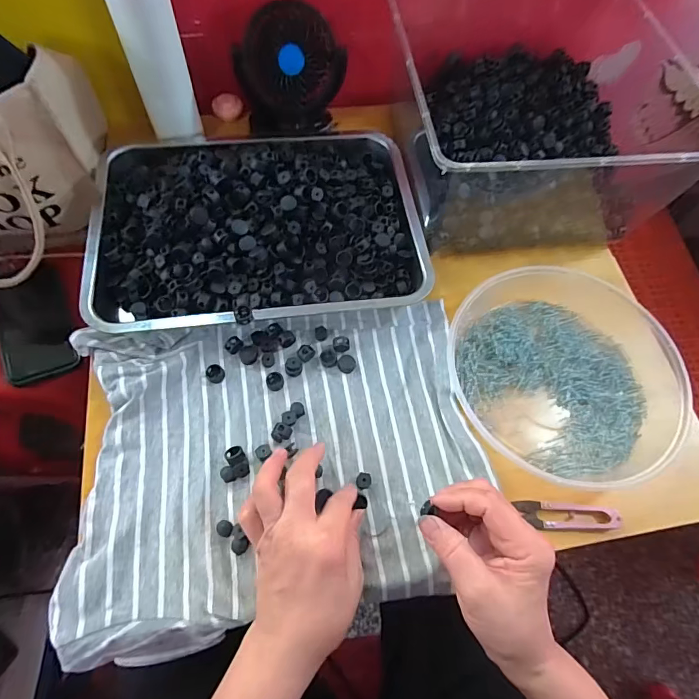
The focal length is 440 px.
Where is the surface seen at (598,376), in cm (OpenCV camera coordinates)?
(25.4, 2.8, 44.5)

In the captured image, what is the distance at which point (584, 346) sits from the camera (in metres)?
0.460

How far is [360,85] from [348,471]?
19.99 inches

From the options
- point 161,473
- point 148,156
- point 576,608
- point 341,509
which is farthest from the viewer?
point 576,608

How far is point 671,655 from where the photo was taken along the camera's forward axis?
80.7 cm

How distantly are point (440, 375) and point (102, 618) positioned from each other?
1.167 feet

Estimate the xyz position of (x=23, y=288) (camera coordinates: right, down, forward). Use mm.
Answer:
(-479, -89, 643)

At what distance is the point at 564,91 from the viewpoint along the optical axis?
1.809ft

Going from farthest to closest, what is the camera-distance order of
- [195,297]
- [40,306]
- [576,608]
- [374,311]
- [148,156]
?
[576,608] > [40,306] > [148,156] > [374,311] > [195,297]

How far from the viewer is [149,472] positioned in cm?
38.5

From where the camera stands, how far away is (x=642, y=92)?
2.218ft

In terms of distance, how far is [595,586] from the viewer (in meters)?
0.850

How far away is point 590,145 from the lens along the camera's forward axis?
1.767 feet

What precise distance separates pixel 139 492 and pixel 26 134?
1.180 feet

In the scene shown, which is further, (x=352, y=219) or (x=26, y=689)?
(x=26, y=689)

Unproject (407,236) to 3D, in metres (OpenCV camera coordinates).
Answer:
(0.064, -0.123, 0.484)

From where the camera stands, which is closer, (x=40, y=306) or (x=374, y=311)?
(x=374, y=311)

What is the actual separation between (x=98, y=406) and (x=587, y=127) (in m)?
0.627

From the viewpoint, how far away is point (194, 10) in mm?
524

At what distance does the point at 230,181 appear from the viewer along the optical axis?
0.444m

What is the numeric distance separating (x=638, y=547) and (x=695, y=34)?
0.878 m

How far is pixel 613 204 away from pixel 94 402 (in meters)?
0.604

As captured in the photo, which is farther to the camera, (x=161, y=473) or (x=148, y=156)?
(x=148, y=156)
